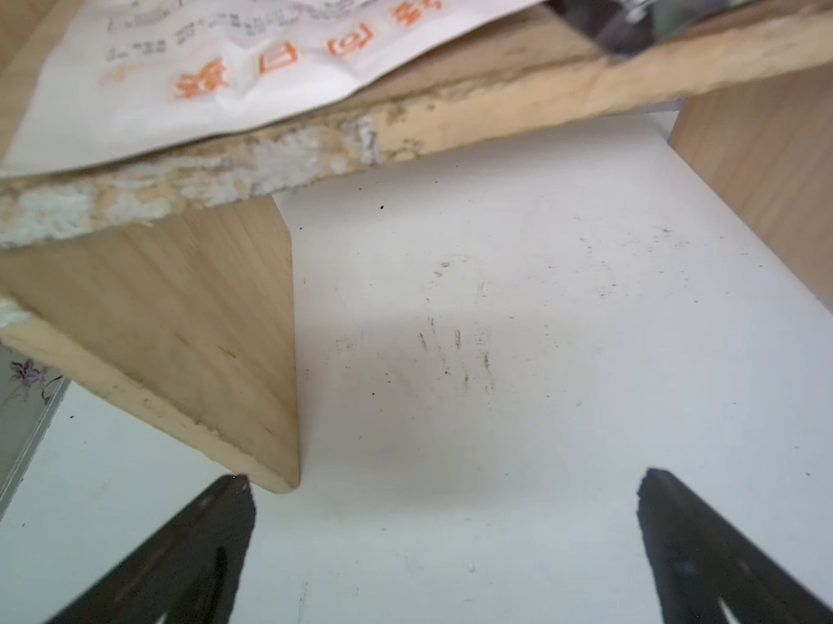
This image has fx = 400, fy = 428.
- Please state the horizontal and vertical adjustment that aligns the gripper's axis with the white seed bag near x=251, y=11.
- 4.6 centimeters to the left and 9.5 centimeters up
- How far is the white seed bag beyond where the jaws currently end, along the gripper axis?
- 4.9 centimeters
